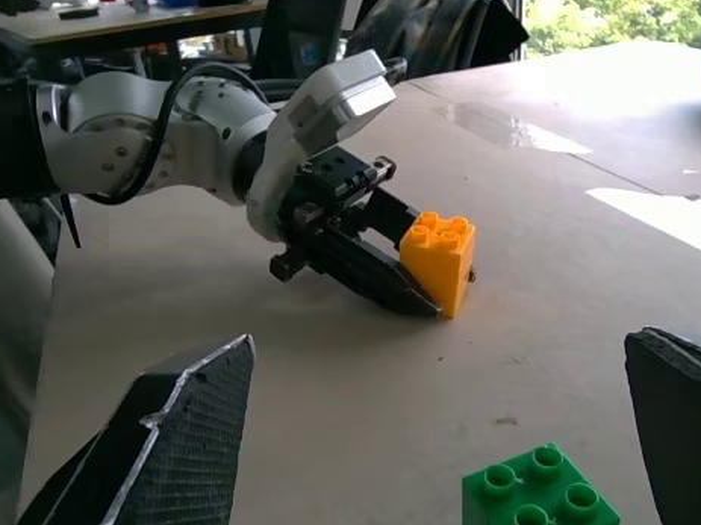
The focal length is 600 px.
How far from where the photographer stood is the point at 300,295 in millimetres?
344

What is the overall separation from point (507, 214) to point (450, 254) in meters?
0.134

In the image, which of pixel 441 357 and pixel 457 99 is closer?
pixel 441 357

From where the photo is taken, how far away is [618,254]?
1.122 ft

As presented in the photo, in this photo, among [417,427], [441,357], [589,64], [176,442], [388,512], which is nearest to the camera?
[176,442]

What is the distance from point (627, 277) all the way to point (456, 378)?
0.420 ft

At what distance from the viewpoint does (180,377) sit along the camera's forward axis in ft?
0.256

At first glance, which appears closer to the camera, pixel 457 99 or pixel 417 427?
pixel 417 427

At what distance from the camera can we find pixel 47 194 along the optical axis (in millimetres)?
364

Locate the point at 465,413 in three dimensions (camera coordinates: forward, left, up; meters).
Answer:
(0.245, -0.048, -0.063)

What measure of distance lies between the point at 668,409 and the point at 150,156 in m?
0.323

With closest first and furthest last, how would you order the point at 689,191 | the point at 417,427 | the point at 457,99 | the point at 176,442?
the point at 176,442 → the point at 417,427 → the point at 689,191 → the point at 457,99

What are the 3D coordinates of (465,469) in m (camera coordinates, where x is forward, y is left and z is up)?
(0.219, -0.043, -0.078)

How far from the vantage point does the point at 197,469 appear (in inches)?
3.06

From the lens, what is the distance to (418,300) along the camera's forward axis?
1.003 ft

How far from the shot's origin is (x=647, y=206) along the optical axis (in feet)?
1.296

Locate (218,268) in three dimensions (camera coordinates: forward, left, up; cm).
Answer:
(38.5, 8.3, -0.4)

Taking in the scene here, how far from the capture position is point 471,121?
614mm

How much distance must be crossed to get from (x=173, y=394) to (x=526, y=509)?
0.386 feet

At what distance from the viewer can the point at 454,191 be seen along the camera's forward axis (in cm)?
45.4

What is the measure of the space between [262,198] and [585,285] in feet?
0.593

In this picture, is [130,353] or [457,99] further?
[457,99]
